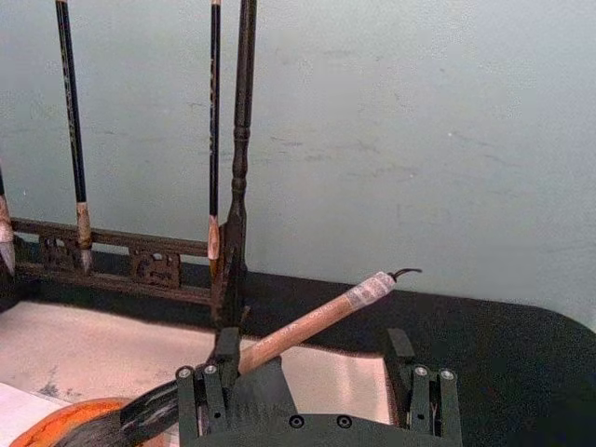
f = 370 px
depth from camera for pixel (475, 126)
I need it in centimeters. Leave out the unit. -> 42.2
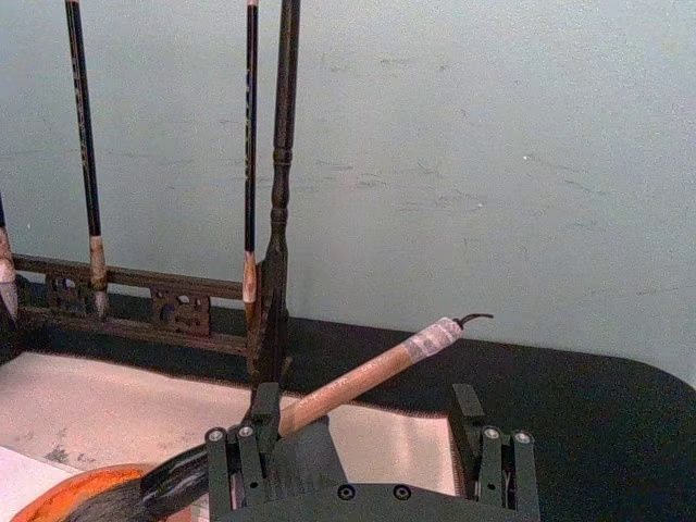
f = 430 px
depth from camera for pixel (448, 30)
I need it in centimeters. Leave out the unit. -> 40.3
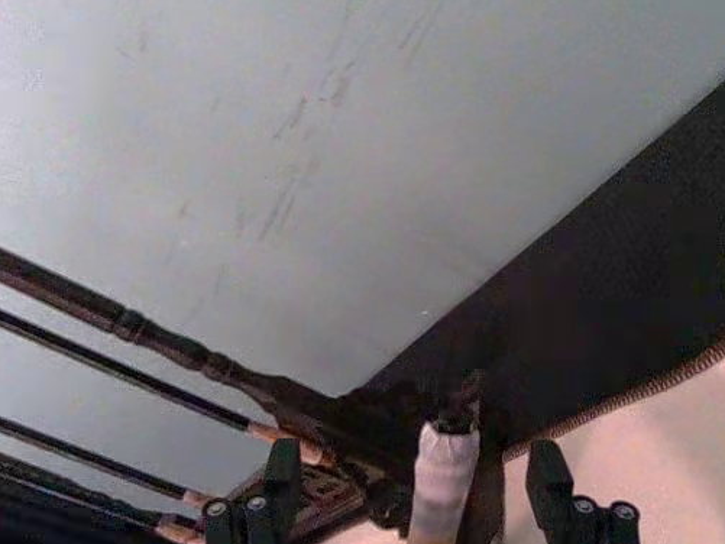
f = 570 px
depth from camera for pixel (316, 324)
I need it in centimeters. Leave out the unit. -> 51.6
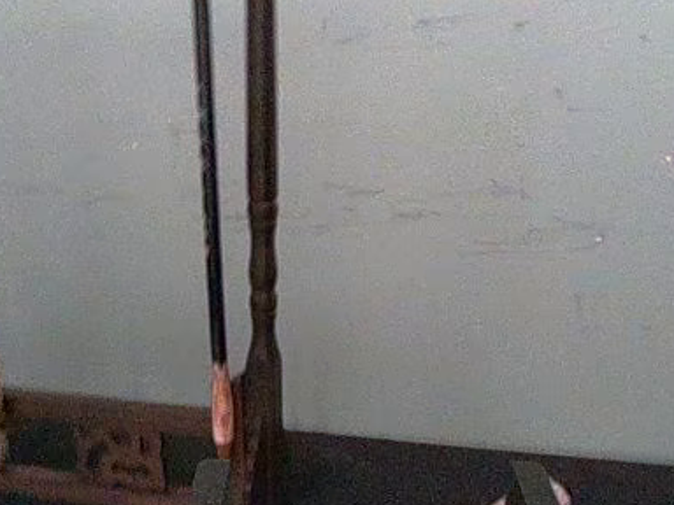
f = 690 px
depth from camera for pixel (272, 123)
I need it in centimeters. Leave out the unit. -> 28.3
